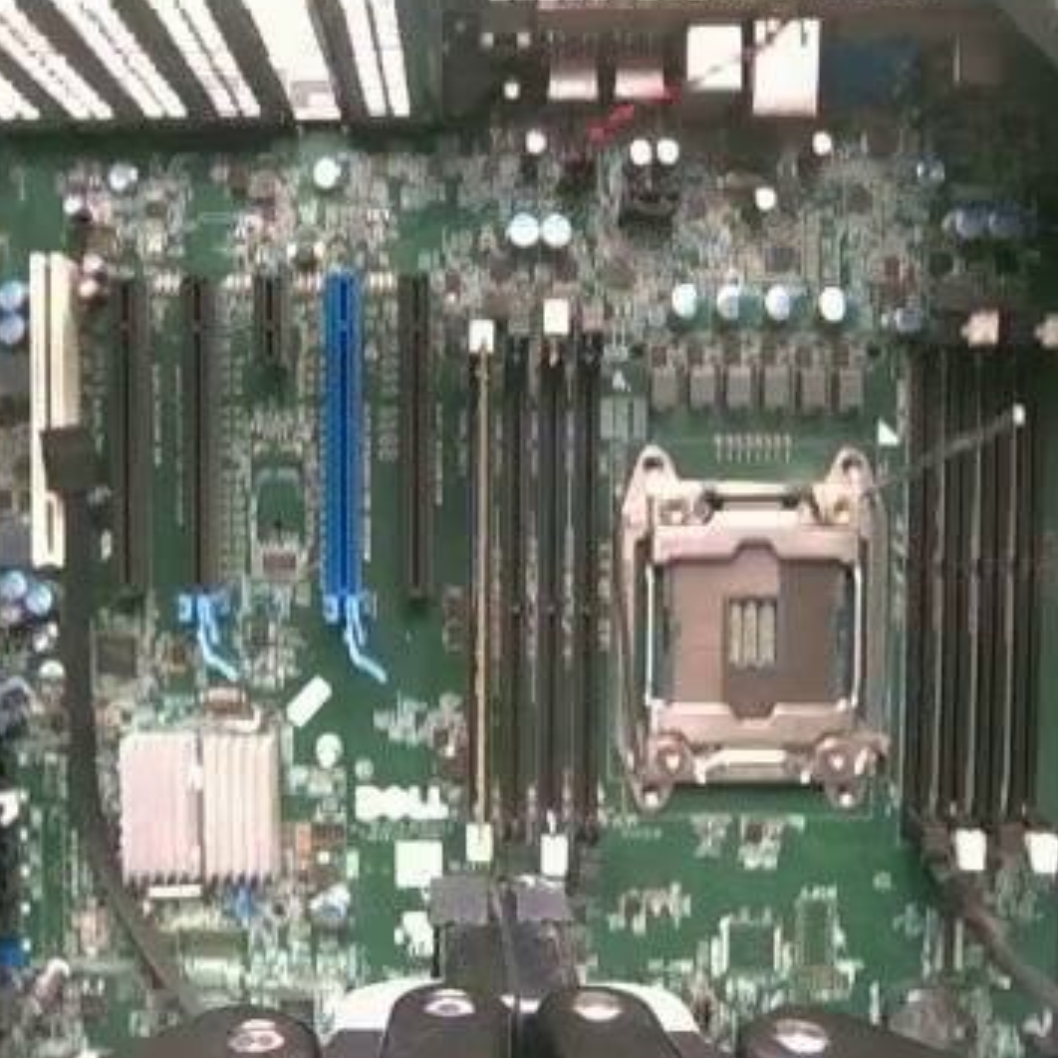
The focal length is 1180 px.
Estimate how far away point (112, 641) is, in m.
0.341
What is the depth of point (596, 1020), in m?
0.109
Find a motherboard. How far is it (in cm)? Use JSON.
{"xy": [578, 503], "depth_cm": 33.3}
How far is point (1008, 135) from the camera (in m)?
0.331
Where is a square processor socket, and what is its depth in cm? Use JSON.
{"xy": [751, 596], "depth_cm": 33.4}
